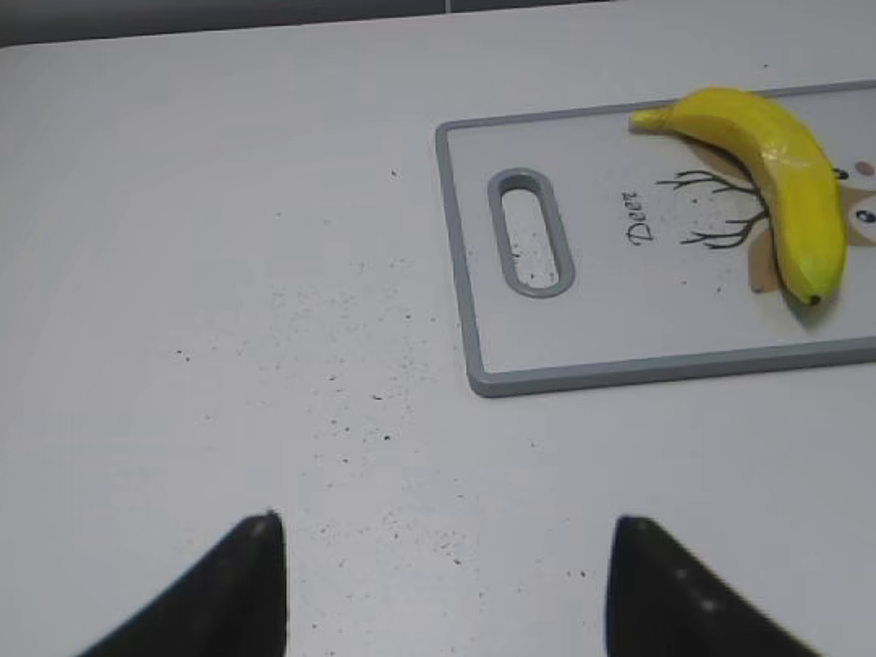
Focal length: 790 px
Input: Need depth of the board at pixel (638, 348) from the camera. [centimetres] A rough figure will do. Say it as you would aloud.
Output: forty-one centimetres
Input: Quick one: is the board leftward of the tool tip?
Output: no
